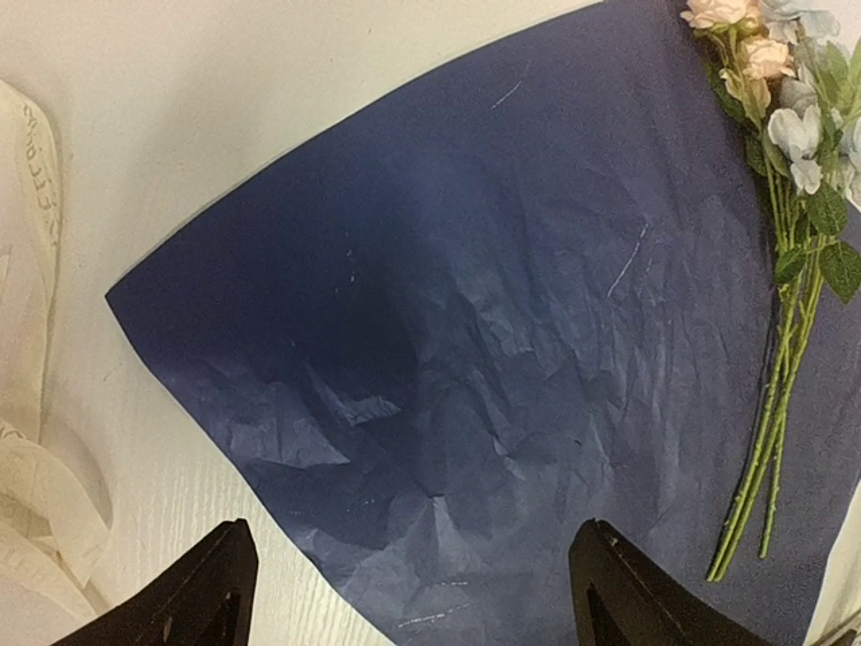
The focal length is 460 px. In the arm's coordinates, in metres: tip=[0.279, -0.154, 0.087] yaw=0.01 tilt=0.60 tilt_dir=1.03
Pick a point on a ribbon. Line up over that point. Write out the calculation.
Ribbon: at (34, 458)
Going straight down, the gripper lands at: (346, 453)
Error right in the image ≈ -0.140 m
Error up in the image ≈ -0.007 m
Image right, in the arm's axes = (cos(yaw), sin(yaw)) = (cos(0.01), sin(0.01)) = (1.000, 0.010)
Image up, in the arm's axes = (-sin(yaw), cos(yaw)) = (-0.010, 1.000)
Move = error right × image right + error up × image up = -0.140 × (1.000, 0.010) + (-0.007) × (-0.010, 1.000) = (-0.140, -0.008) m
Target = tip + move = (0.279, -0.154) + (-0.140, -0.008) = (0.139, -0.162) m
Length of the move = √((-0.140)² + (-0.008)²) = 0.140 m
Lined up already (within 0.02 m)? 0.140 ≥ 0.02, so no
